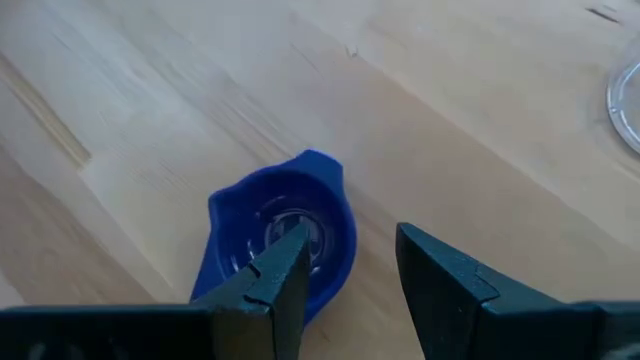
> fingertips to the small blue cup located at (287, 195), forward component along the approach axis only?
about 0.024 m
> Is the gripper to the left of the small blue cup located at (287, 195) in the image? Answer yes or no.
no
